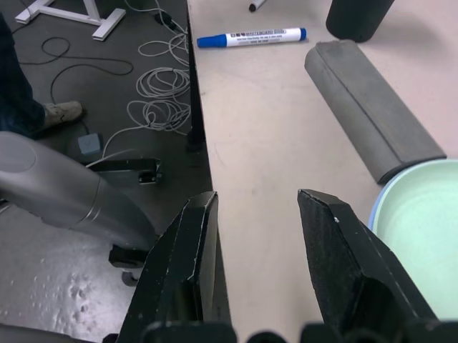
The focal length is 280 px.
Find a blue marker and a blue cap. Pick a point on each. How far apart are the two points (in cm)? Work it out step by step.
Blue marker: at (283, 35), depth ≈ 28.1 cm
Blue cap: at (218, 41), depth ≈ 26.9 cm
Offset across the image ≈ 6.6 cm
Depth offset = 28.1 − 26.9 = 1.2 cm
Straight-line distance = √(offset across the image² + depth offset²) = √(6.6² + 1.2²) = 6.7 cm
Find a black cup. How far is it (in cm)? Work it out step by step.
Pixel: (353, 19)
Edge pixels: (326, 21), (381, 21)
Apparent size = 381 − 326 = 55 px
Real size ≈ 5.3 cm
Distance from the camera = focal length × real size / apparent size = 280 × 5.3 / 55 = 27.0 cm
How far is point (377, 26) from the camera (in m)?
0.29
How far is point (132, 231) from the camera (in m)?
0.56
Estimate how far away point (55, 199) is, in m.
0.41
